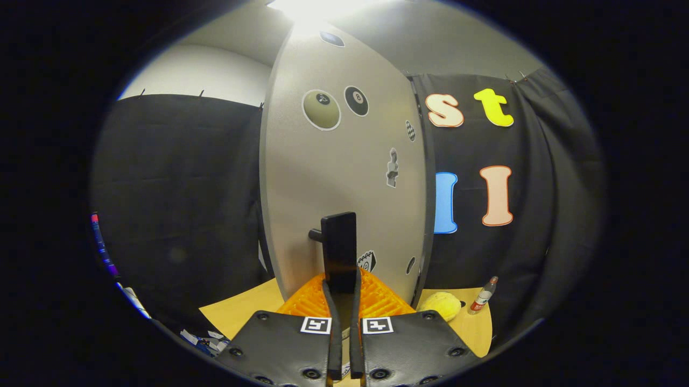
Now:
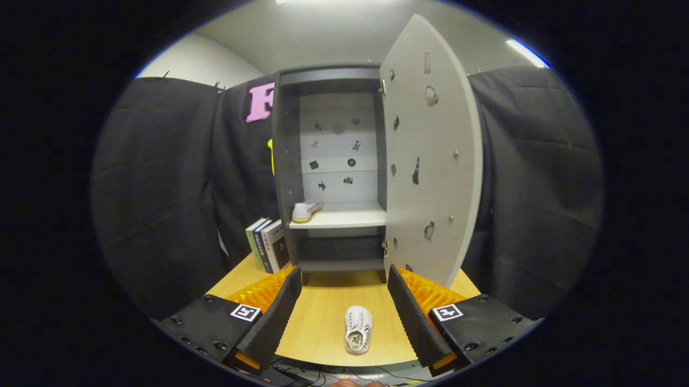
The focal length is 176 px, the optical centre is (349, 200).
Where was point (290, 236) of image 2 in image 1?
hidden
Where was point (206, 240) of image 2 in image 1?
[246, 253]
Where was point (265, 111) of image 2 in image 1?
hidden
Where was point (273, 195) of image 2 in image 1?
hidden
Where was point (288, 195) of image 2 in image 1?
hidden
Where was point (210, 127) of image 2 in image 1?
[257, 149]
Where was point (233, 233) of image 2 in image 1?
hidden
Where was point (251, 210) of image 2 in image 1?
hidden
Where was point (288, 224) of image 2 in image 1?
hidden
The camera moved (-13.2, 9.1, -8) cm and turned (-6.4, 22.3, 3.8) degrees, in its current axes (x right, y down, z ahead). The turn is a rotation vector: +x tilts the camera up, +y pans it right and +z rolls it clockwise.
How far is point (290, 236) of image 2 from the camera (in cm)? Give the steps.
In image 1: hidden, so can't triangulate
Depth by eye ≈ 56.7 cm
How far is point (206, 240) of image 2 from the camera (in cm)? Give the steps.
In image 1: (246, 253)
Lens distortion: too large to triangulate
Depth by eye ≈ 77.7 cm
